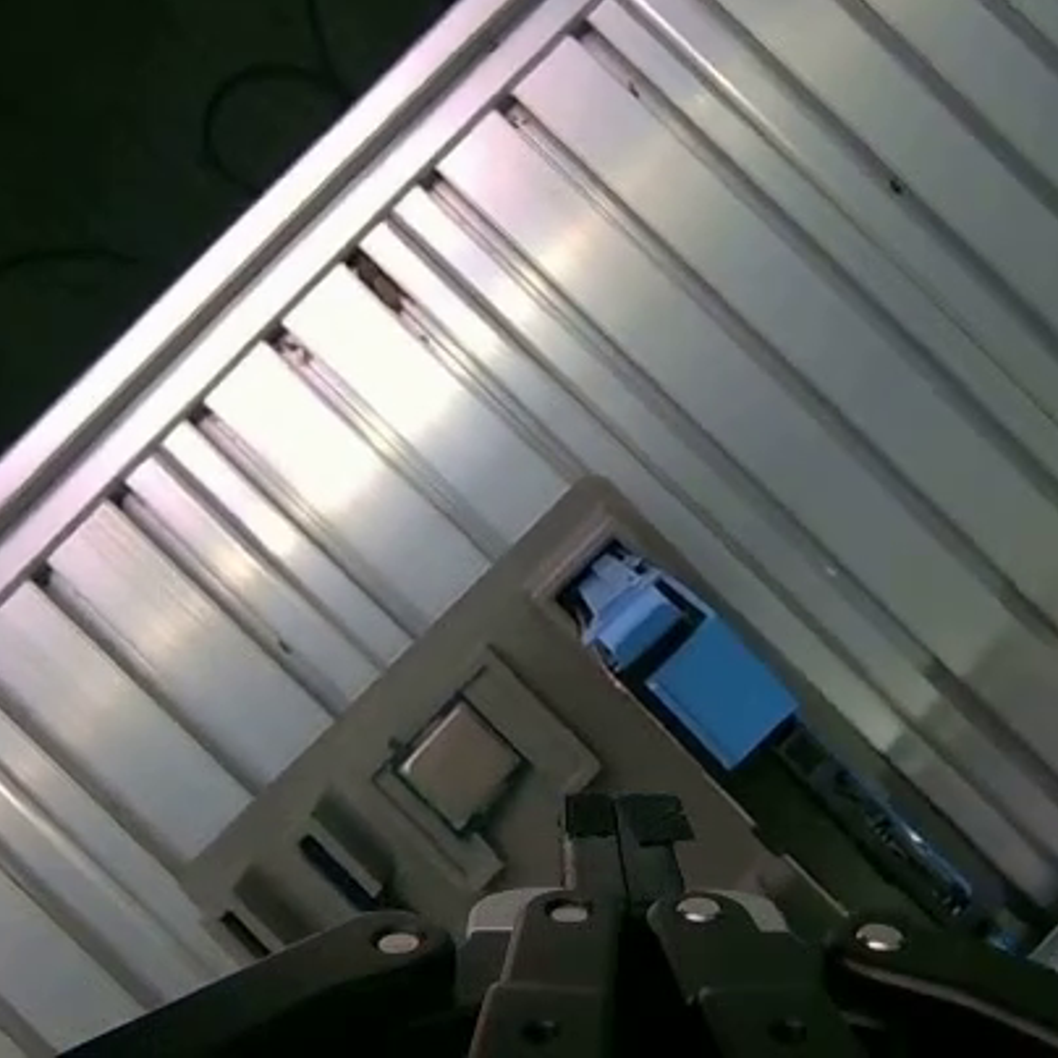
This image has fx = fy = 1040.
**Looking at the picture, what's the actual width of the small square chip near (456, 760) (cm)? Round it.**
About 3 cm.

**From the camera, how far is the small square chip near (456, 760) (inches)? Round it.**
That's 14 in.

